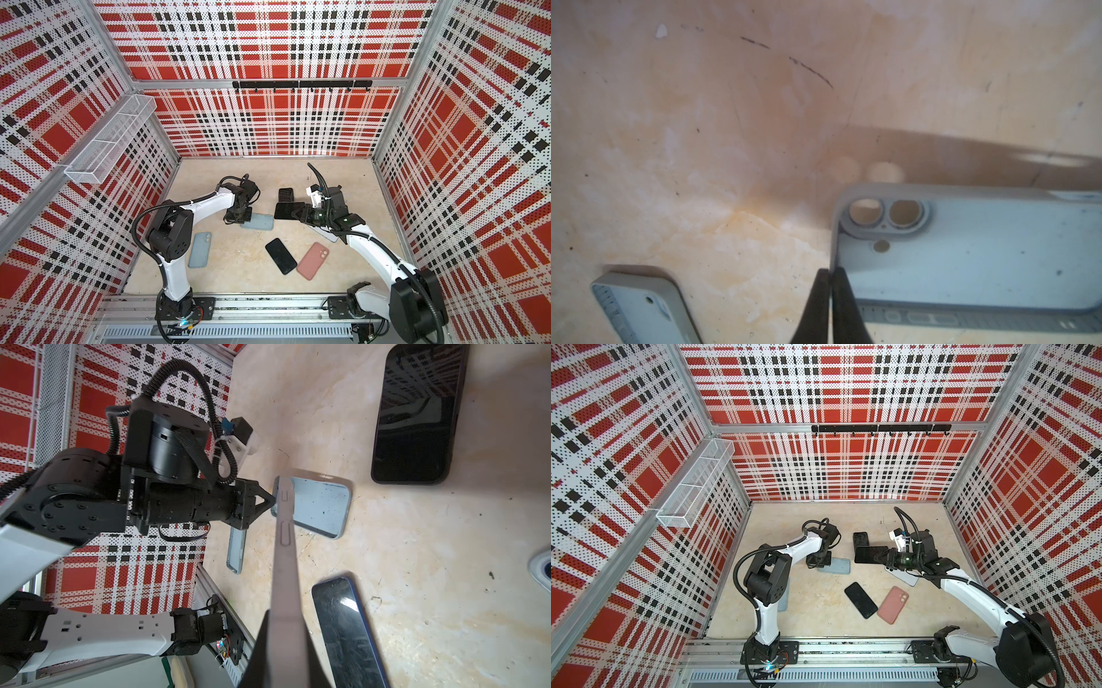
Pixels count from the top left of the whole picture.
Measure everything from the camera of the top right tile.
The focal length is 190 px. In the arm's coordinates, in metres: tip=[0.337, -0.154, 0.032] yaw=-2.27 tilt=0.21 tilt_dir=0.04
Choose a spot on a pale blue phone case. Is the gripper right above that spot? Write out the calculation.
Pale blue phone case: pixel (983, 253)
Where the gripper would land: (832, 259)
Error right in the picture ≈ 0.079 m
Error up in the picture ≈ 0.007 m
Picture right, in the arm's axes = (cos(yaw), sin(yaw)) = (cos(-2.27), sin(-2.27)) = (-0.644, -0.765)
Picture up, in the arm's axes = (-sin(yaw), cos(yaw)) = (0.765, -0.644)
Move = error right × picture right + error up × picture up = 0.079 × (-0.644, -0.765) + 0.007 × (0.765, -0.644) = (-0.046, -0.065) m
Target = tip + move = (0.337, -0.154) + (-0.046, -0.065) = (0.291, -0.219) m
Length of the move = √((-0.046)² + (-0.065)²) = 0.080 m
Lined up (within 0.02 m)? 0.080 ≥ 0.02, so no
